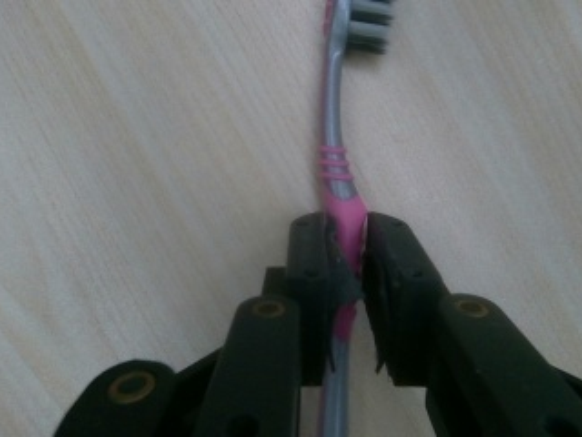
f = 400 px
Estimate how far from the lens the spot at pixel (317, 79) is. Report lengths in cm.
The depth is 11.8 cm.
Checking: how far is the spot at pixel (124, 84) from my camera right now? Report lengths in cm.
The depth is 11.9 cm.
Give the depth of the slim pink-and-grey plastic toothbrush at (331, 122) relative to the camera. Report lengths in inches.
4.5 in or so.
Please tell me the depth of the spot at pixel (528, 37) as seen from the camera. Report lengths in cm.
About 11.7 cm.
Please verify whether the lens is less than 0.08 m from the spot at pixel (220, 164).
No.
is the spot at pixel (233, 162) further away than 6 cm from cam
Yes.
